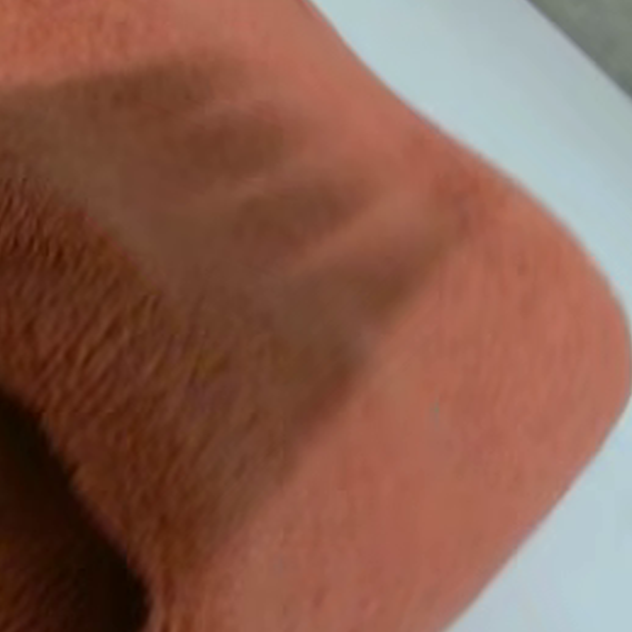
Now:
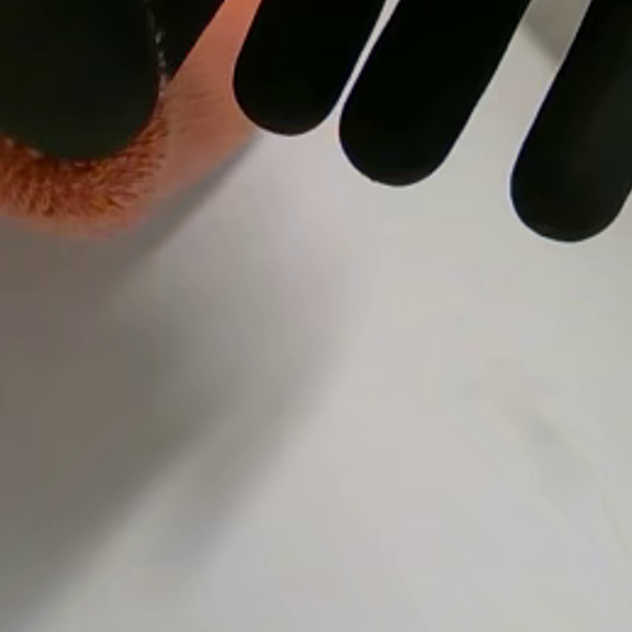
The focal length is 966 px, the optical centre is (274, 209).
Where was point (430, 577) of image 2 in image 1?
out of view
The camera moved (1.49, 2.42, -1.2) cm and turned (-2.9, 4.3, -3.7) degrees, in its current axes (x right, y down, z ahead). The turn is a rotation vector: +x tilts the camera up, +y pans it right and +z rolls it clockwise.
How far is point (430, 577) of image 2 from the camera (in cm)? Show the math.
Same point in image 1: out of view, so can't triangulate
Depth by eye ≈ 23.2 cm
